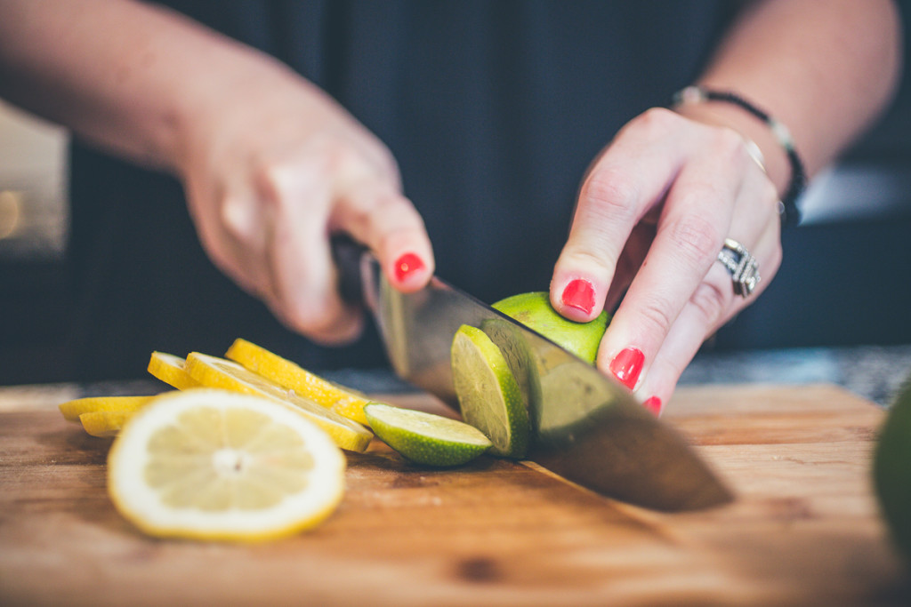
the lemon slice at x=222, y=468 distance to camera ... 208 millimeters
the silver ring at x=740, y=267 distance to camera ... 297 millimeters
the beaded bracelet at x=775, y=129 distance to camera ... 336 millimeters
